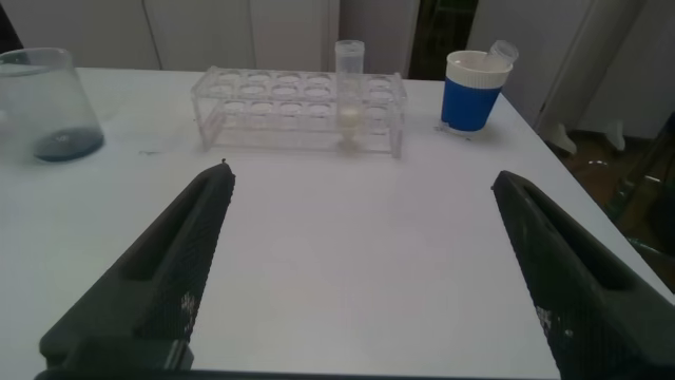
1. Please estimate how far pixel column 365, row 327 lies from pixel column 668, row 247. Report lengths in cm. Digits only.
151
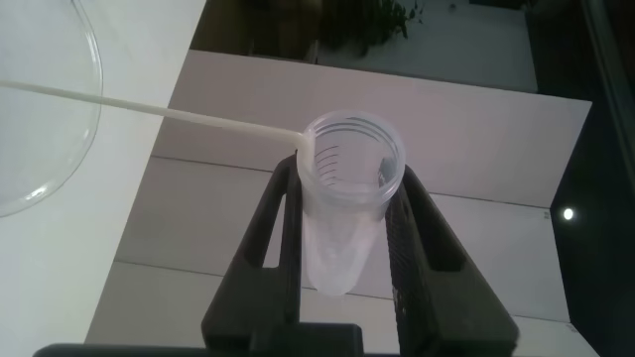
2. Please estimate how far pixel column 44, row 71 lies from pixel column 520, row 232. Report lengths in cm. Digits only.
140
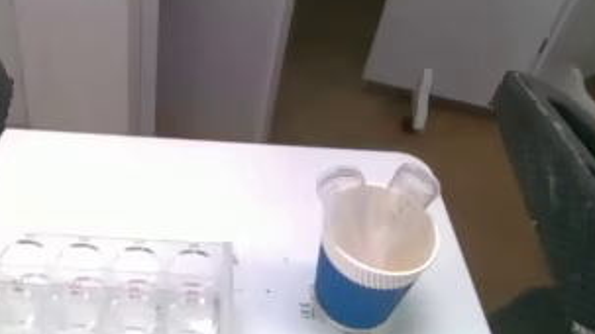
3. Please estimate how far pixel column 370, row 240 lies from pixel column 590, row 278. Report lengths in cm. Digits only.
35
